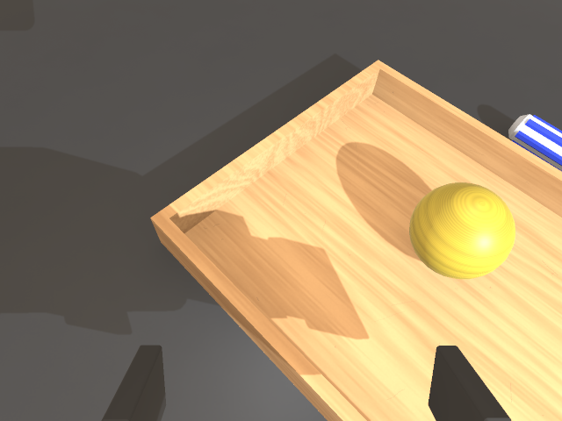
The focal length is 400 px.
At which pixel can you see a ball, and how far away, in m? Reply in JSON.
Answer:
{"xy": [462, 231], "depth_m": 0.147}

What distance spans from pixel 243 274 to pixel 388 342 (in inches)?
2.56

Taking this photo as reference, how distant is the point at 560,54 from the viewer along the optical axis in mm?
273

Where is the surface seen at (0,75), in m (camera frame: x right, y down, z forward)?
(-0.165, -0.079, 0.236)

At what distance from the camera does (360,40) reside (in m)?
0.271

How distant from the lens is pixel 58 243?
179mm

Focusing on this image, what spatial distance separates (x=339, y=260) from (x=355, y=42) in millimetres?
165

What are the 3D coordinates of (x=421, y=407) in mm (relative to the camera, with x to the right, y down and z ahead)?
(51, 72, 147)

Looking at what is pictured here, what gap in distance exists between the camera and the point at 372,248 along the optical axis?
182 millimetres

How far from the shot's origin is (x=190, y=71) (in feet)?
0.806

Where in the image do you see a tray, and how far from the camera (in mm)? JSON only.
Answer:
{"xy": [359, 262], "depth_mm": 178}

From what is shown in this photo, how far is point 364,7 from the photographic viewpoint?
29.3cm

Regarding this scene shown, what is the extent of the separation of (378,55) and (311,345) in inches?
7.66

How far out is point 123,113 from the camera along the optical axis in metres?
0.224

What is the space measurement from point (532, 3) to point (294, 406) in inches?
13.26

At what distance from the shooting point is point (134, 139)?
0.214 metres

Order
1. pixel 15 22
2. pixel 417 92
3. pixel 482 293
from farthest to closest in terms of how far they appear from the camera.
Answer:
pixel 15 22 → pixel 417 92 → pixel 482 293

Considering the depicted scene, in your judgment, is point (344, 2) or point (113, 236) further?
point (344, 2)

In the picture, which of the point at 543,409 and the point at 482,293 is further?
the point at 482,293
